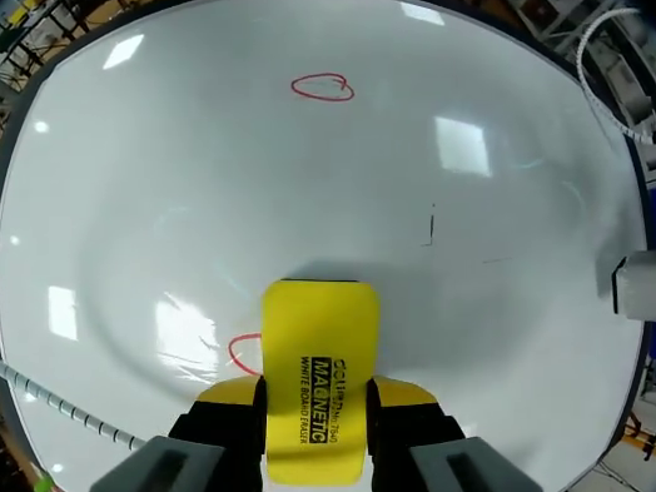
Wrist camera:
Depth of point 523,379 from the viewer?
0.133 m
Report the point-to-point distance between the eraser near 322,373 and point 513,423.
0.173 m
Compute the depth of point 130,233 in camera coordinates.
0.128 m
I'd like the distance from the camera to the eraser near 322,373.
0.094 m
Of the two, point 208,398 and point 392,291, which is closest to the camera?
point 208,398
